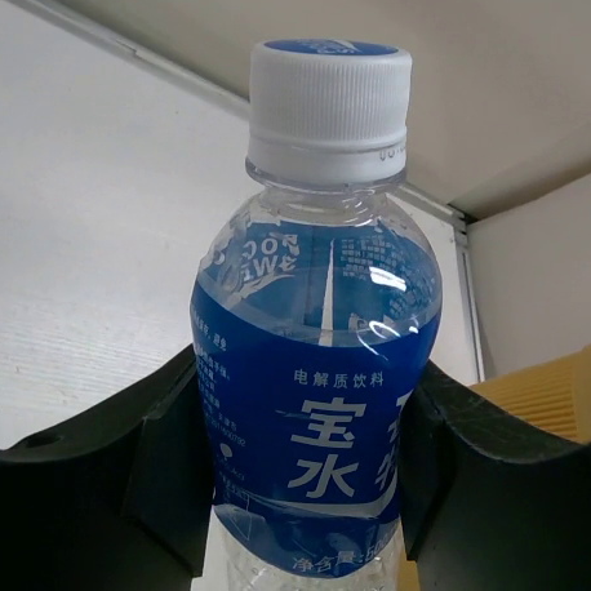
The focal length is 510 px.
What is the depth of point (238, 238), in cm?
9.9
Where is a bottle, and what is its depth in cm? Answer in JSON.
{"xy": [315, 303], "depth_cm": 8.9}
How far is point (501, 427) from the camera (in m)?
0.079
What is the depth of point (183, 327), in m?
0.506
